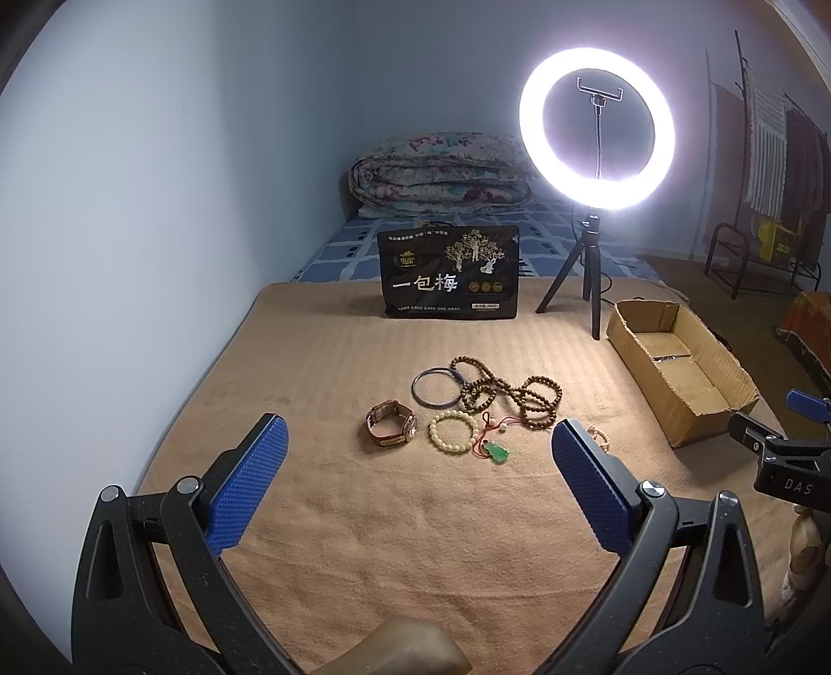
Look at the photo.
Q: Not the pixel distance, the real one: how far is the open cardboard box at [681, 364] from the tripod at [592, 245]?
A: 25.4 centimetres
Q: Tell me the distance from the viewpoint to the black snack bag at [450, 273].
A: 53.6 centimetres
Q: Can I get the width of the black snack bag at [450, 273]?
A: 16.0 centimetres
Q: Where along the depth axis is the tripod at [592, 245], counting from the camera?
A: 46.1 centimetres
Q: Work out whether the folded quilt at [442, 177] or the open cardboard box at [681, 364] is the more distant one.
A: The folded quilt
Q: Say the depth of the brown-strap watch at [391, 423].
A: 37.3 centimetres
